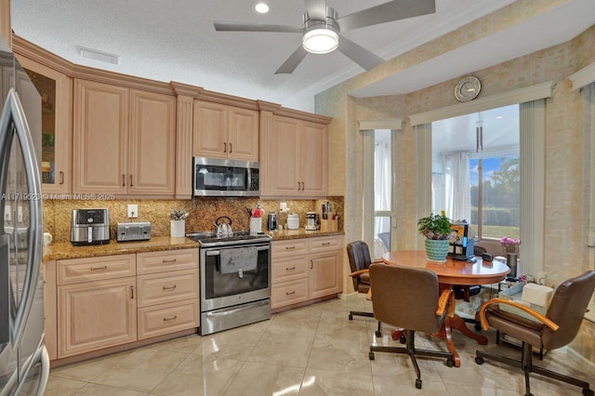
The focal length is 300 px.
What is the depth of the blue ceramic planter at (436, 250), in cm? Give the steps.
Opposite edges: (424, 249), (449, 249)
Actual size ≈ 22.8 cm
Size in pixels = 449 - 424 = 25 px
Distance = focal length * actual size / size in pixels = 300 * 22.8 / 25 = 273.6 cm
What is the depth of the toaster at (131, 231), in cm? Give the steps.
Opposite edges: (116, 232), (151, 231)
Actual size ≈ 35.1 cm
Size in pixels = sqrt((151 - 116)^2 + (232 - 231)^2) = 35 px
Distance = focal length * actual size / size in pixels = 300 * 35.1 / 35 = 300.9 cm
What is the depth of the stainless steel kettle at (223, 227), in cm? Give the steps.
Opposite edges: (223, 215), (223, 237)
Actual size ≈ 25.5 cm
Size in pixels = 237 - 215 = 22 px
Distance = focal length * actual size / size in pixels = 300 * 25.5 / 22 = 347.7 cm
